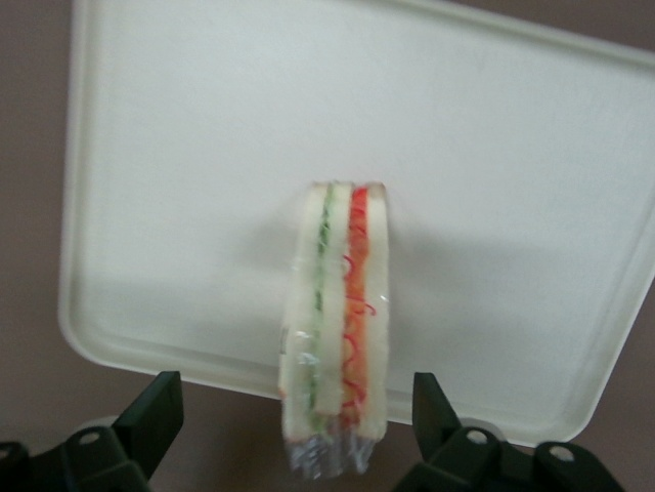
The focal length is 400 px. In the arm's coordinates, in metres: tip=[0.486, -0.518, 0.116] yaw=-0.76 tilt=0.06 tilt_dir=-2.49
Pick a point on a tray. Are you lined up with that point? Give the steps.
Tray: at (183, 153)
Going straight down, the gripper lands at: (308, 325)
Gap right in the image: about -0.080 m
Gap up in the image: about 0.094 m
Image right, in the arm's axes = (cos(yaw), sin(yaw)) = (cos(-0.76), sin(-0.76)) = (0.725, -0.689)
Image up, in the arm's axes = (-sin(yaw), cos(yaw)) = (0.689, 0.725)
Move = gap right * image right + gap up * image up = -0.080 * (0.725, -0.689) + 0.094 * (0.689, 0.725) = (0.007, 0.123) m
Goal = tip + move = (0.486, -0.518) + (0.007, 0.123) = (0.493, -0.395) m
Distance to move = sqrt(0.007^2 + 0.123^2) = 0.123 m
Lined up (within 0.02 m)? 0.123 >= 0.02, so no
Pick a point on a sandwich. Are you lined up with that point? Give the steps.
Sandwich: at (338, 308)
Going straight down, the gripper lands at: (308, 325)
Gap right in the image: about 0.016 m
Gap up in the image: about 0.009 m
Image right, in the arm's axes = (cos(yaw), sin(yaw)) = (cos(-0.76), sin(-0.76)) = (0.725, -0.689)
Image up, in the arm's axes = (-sin(yaw), cos(yaw)) = (0.689, 0.725)
Move = gap right * image right + gap up * image up = 0.016 * (0.725, -0.689) + 0.009 * (0.689, 0.725) = (0.018, -0.004) m
Goal = tip + move = (0.486, -0.518) + (0.018, -0.004) = (0.504, -0.522) m
Distance to move = sqrt(0.018^2 + (-0.004)^2) = 0.018 m
Lined up (within 0.02 m)? 0.018 < 0.02, so yes
